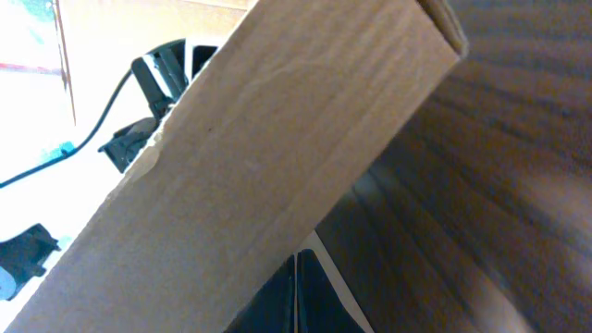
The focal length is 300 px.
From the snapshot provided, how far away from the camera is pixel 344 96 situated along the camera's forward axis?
0.214 feet

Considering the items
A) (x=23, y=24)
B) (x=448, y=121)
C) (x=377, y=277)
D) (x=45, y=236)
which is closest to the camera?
(x=448, y=121)

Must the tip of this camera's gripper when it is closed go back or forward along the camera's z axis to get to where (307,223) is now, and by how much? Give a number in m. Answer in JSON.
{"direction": "back", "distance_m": 0.021}

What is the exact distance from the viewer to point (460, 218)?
0.09 m

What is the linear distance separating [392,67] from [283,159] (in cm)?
3.1

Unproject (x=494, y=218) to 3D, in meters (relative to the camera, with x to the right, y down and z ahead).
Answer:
(0.052, 0.014, 0.077)

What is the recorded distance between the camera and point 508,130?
0.240ft

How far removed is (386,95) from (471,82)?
0.116 ft

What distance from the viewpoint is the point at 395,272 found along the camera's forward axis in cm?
11.9

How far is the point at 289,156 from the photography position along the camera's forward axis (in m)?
0.07

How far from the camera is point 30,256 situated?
0.40 metres

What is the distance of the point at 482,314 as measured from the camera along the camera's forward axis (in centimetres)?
8.0

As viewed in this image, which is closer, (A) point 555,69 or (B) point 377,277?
(A) point 555,69

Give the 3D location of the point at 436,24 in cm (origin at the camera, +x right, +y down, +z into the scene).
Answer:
(3.0, -3.0, 6.3)

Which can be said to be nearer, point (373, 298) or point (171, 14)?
point (373, 298)

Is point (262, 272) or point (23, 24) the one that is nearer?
point (262, 272)

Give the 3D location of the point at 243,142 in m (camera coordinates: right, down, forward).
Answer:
(-0.011, -0.005, 0.065)

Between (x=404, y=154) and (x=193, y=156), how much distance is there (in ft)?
0.27

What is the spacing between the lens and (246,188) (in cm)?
6.8

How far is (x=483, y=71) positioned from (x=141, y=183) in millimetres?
90

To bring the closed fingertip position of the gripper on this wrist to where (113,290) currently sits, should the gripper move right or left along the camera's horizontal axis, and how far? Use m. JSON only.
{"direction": "left", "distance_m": 0.042}

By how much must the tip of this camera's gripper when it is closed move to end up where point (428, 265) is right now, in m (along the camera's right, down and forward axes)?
(0.046, -0.001, 0.005)

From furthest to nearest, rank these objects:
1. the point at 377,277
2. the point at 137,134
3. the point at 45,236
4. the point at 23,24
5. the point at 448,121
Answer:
the point at 23,24 > the point at 45,236 > the point at 137,134 > the point at 377,277 > the point at 448,121

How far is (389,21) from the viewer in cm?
6.1

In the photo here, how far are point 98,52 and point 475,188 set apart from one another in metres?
0.98

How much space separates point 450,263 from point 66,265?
10.2 centimetres

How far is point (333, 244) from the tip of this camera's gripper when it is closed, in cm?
9.1
